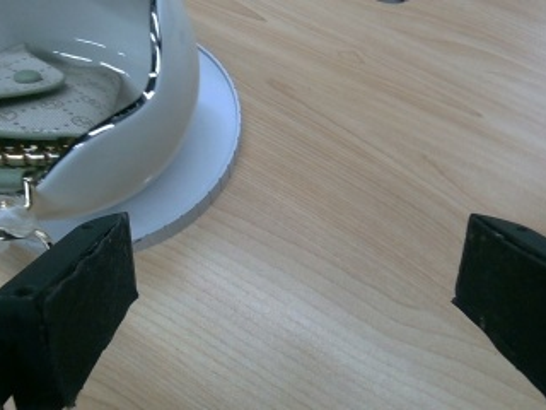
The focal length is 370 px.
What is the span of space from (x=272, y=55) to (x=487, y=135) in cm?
16.1

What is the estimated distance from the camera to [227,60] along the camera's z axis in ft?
0.88

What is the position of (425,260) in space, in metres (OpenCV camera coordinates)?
(0.086, 0.031, 0.212)

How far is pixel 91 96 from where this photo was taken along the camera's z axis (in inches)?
6.45

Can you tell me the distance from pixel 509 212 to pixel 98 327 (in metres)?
0.24

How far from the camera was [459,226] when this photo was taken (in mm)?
224

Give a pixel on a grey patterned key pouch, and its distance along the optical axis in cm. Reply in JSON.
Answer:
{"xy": [5, 87], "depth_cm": 14.2}

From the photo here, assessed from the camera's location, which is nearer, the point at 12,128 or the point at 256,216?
the point at 12,128

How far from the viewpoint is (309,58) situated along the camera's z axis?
0.28 meters

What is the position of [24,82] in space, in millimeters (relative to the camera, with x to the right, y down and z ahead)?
(-102, -50, 148)

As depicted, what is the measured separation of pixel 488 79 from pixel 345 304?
0.692 ft

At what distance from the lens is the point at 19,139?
128mm

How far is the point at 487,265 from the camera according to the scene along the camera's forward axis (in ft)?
0.28

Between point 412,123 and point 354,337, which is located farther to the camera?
point 412,123

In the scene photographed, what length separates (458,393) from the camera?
18.2 cm

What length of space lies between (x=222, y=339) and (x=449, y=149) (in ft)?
0.62

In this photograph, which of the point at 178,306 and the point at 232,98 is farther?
the point at 232,98

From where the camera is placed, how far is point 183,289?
0.629ft
